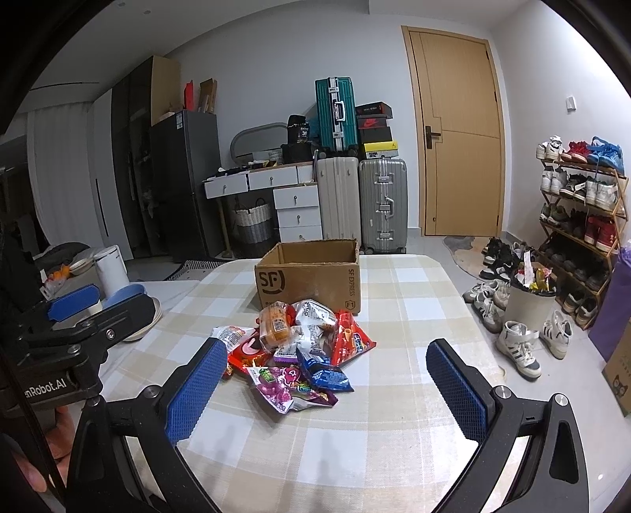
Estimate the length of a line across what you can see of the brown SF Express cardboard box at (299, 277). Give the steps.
Actual size ~ 21.5 cm
Endpoints: (255, 280), (359, 275)
Size in the image = sqrt((359 - 255)**2 + (280 - 275)**2) = 104 px
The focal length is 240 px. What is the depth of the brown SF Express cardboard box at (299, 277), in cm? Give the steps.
Depth = focal length * actual size / size in the image = 240 * 21.5 / 104 = 49.6 cm
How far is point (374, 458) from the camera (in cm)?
22.5
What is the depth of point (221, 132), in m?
2.313
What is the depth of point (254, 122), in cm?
226.0
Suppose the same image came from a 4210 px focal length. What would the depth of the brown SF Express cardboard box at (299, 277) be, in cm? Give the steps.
Depth = focal length * actual size / size in the image = 4210 * 21.5 / 104 = 870.3 cm
